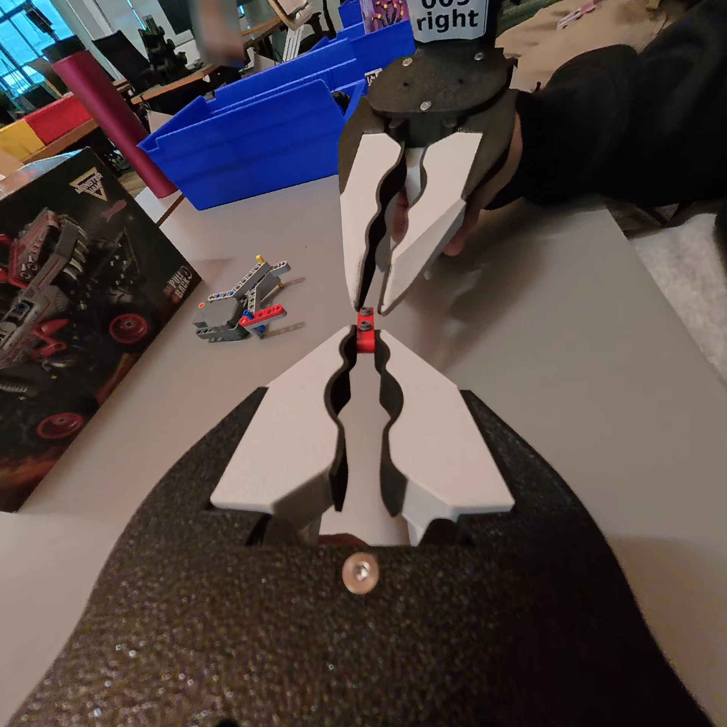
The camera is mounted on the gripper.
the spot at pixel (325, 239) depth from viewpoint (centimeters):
33.8
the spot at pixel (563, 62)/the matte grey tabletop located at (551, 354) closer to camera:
matte grey tabletop located at (551, 354)
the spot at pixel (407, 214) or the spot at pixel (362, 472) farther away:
spot at pixel (362, 472)
